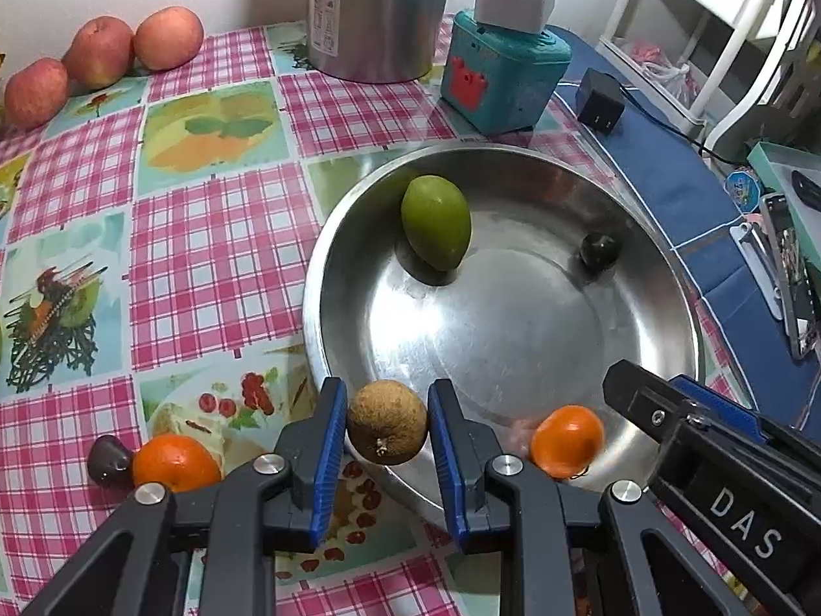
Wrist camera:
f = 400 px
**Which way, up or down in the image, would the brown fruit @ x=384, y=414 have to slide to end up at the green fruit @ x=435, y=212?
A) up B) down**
A)

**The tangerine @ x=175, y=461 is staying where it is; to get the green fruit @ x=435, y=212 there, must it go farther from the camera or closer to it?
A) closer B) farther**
A)

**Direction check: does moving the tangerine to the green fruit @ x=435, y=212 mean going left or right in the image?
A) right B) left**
A)

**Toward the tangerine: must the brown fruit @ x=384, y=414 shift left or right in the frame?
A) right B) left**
B)

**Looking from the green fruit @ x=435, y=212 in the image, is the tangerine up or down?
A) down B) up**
A)

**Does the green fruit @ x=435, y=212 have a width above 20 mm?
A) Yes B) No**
A)

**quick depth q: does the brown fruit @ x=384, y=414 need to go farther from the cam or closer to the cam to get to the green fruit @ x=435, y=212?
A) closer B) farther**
B)

